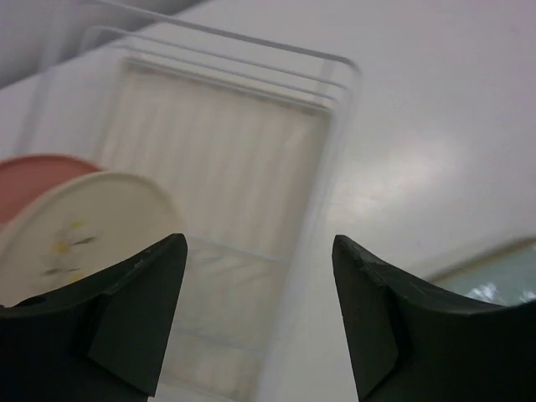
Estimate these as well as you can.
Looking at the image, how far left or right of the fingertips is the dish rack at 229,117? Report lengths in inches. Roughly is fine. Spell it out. Left: two inches.
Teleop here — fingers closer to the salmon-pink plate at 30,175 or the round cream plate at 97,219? The round cream plate.
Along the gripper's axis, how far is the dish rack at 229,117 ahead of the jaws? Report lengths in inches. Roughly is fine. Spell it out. Eleven inches.
